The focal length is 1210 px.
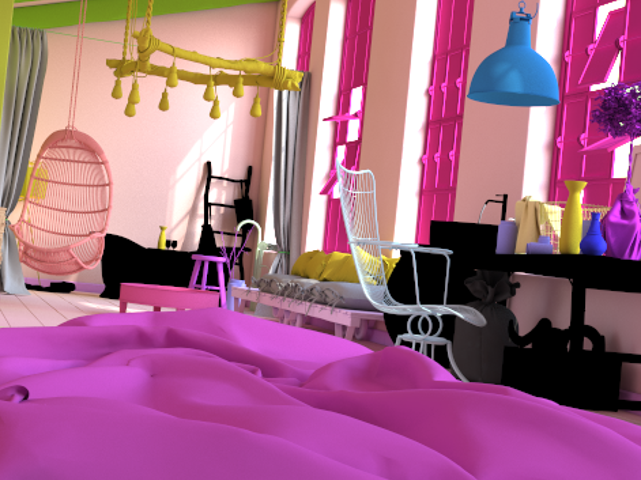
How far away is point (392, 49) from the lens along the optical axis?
10916mm

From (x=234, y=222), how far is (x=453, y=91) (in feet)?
18.0

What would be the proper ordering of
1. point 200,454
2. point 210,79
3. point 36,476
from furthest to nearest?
point 210,79
point 200,454
point 36,476

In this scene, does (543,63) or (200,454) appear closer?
(200,454)

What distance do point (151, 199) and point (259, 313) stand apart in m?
2.54

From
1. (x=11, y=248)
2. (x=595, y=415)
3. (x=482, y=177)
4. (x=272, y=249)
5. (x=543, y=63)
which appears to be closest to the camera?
(x=595, y=415)

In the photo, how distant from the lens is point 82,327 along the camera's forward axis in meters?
2.62

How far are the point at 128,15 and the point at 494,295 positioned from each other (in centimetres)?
500

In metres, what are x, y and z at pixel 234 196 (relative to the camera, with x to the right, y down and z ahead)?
(-1.07, -0.54, 14.97)

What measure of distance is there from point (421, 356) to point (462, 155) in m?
6.98

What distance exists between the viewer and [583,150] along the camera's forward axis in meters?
7.45

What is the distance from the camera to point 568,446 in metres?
1.97

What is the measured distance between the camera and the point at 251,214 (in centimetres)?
1479

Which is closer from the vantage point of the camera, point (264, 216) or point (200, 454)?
point (200, 454)

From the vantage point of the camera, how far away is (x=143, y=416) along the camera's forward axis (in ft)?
5.34

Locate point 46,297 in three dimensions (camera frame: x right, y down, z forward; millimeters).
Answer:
(-2834, 593, 12369)

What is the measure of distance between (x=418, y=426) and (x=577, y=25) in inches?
258

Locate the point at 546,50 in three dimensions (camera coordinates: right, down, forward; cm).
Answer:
(152, -128, 826)

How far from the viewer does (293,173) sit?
43.9 feet

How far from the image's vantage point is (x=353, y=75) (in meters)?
12.6

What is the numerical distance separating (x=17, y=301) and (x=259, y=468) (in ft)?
32.4

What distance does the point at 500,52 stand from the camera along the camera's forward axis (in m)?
6.95

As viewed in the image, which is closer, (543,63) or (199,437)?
(199,437)
